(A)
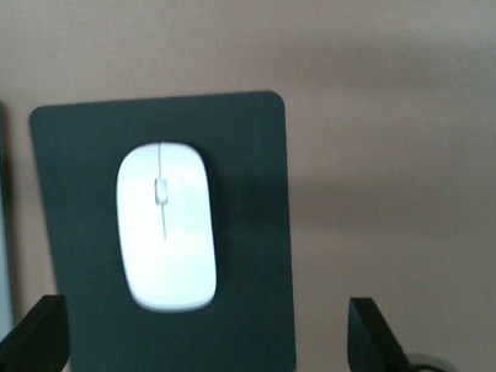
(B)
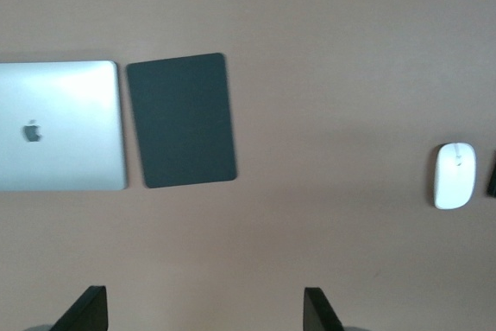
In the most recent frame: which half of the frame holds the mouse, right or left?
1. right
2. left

1. right

